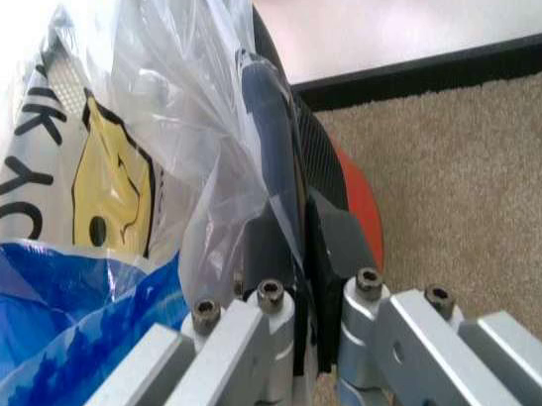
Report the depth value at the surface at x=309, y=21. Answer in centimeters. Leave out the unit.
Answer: 42.5
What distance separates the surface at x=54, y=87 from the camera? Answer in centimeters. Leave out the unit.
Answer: 17.8
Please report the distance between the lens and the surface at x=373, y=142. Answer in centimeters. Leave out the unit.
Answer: 48.8
